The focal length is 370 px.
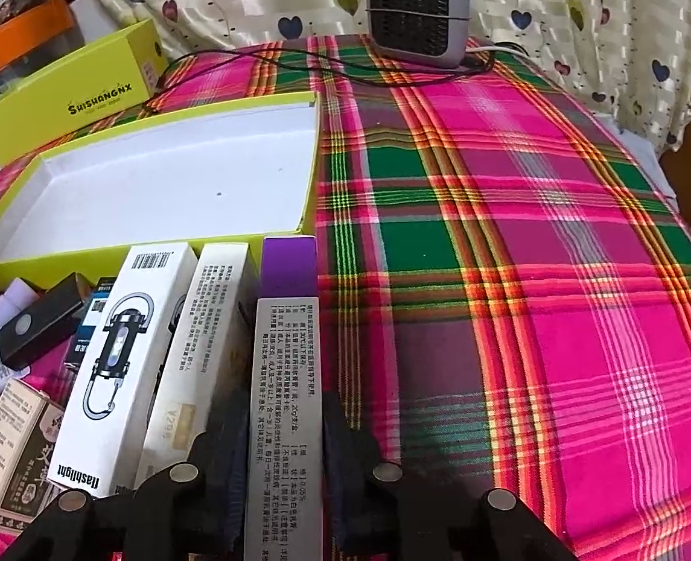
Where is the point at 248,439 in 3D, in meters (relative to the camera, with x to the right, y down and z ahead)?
(-0.027, 0.046, 0.097)

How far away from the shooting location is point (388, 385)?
0.484 ft

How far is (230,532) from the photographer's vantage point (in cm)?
6.3

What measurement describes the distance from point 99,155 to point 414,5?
0.355m

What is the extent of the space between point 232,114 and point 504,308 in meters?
0.232

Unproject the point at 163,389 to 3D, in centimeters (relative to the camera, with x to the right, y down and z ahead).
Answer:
(-6.1, 3.7, 11.1)

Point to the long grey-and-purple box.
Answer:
(286,391)

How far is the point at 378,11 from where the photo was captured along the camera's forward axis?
1.125 ft

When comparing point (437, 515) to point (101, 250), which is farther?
point (101, 250)

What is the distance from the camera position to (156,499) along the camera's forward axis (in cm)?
6.1

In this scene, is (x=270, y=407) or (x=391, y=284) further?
(x=391, y=284)

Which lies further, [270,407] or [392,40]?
[392,40]

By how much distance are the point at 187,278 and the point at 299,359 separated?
62mm

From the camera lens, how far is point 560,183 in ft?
0.748

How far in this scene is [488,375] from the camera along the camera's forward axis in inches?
5.79

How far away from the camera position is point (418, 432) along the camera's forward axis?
0.135 meters

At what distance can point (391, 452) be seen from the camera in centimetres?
13.0

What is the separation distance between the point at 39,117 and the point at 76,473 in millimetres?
489
